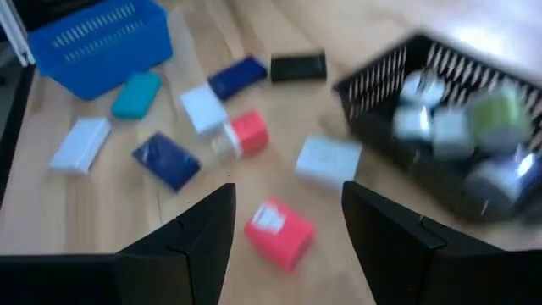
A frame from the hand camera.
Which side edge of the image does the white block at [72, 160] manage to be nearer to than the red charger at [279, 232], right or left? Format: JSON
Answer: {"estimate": "left"}
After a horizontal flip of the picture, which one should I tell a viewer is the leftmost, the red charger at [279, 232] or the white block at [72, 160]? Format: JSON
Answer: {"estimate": "the red charger"}
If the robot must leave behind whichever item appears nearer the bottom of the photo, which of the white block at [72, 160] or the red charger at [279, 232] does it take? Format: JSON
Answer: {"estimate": "the white block"}
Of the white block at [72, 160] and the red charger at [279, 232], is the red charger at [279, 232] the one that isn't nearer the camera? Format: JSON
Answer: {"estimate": "no"}
